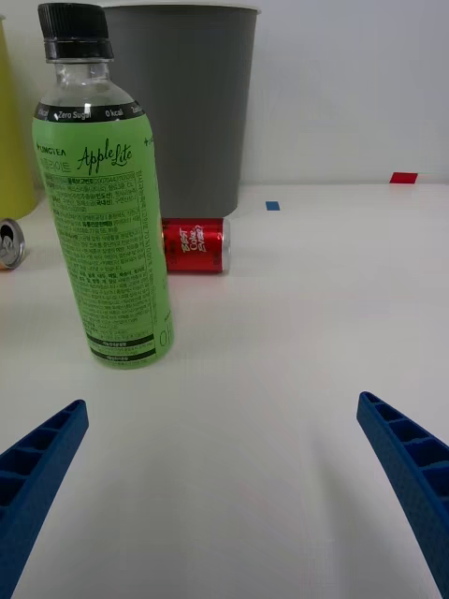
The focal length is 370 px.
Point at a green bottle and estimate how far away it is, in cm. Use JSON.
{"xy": [105, 201], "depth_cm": 19.1}
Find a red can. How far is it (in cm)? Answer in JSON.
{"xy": [195, 245], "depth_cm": 34.7}
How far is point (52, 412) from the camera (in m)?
0.232
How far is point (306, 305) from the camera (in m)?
0.329
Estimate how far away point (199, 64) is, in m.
0.374
